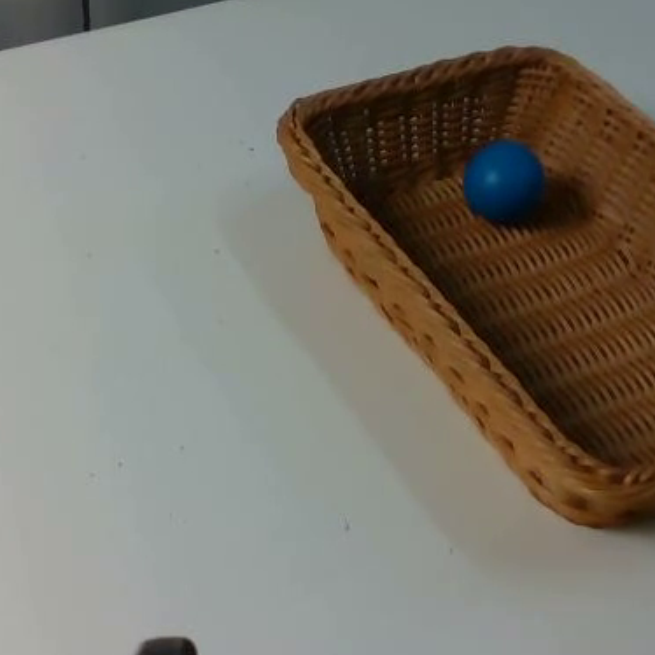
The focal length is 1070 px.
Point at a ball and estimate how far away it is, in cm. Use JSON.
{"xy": [503, 177], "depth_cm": 61.4}
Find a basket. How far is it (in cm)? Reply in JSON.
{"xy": [384, 270], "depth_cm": 53.6}
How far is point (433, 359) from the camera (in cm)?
54.1
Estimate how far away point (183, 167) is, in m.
0.671
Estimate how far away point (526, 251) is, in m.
0.619
